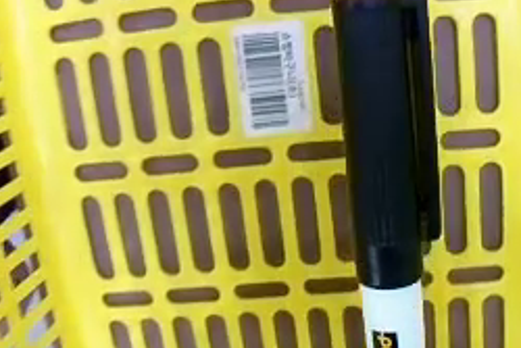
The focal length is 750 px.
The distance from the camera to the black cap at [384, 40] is 0.11 metres.
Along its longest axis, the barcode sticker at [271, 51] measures 0.04 metres.
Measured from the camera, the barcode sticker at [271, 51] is 0.25 metres away.
